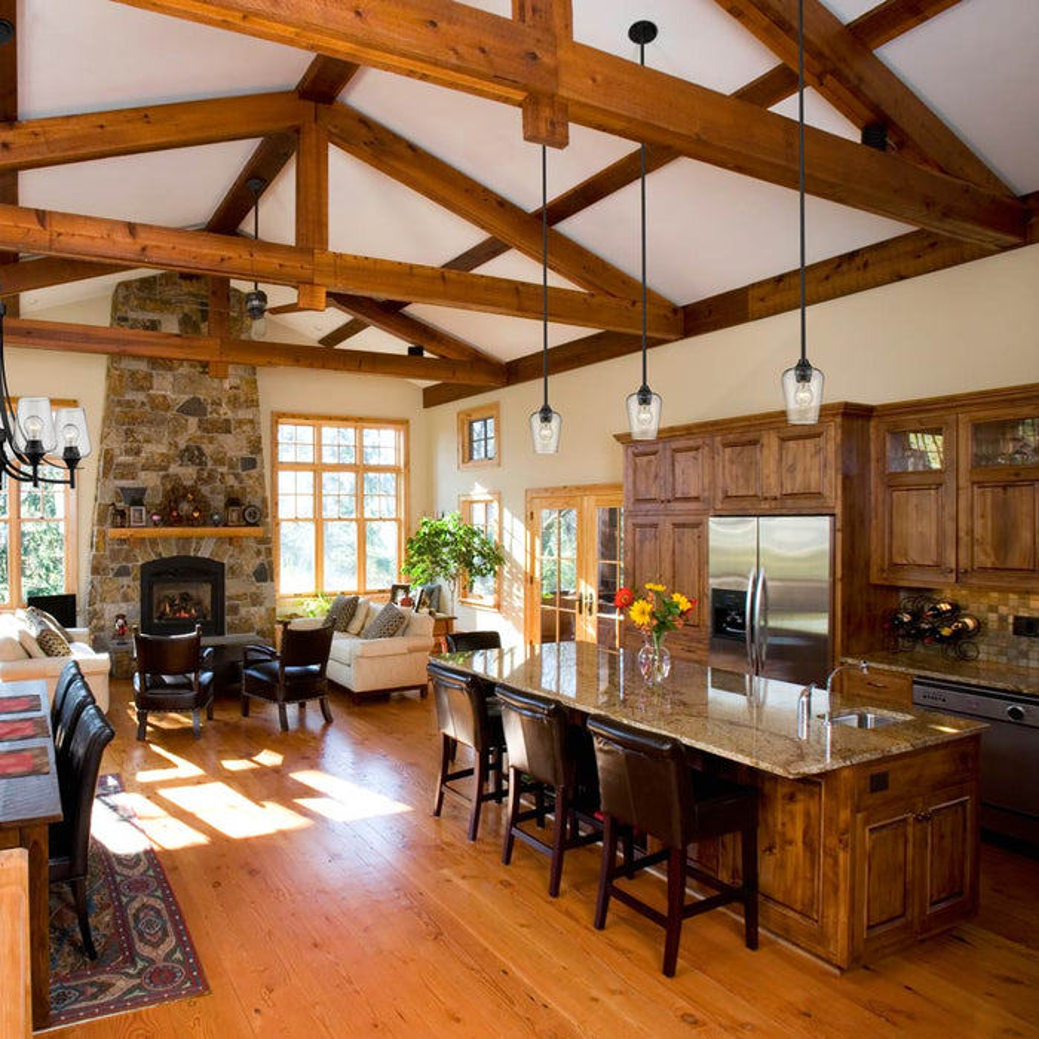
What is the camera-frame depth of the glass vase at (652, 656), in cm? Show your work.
Edges: (647, 635), (647, 683)
Physical size across the view: about 24.3 cm
Apparent size = 683 - 635 = 48 px
Focal length: about 850 px
Depth = focal length * physical size / apparent size = 850 * 24.3 / 48 = 430.3 cm
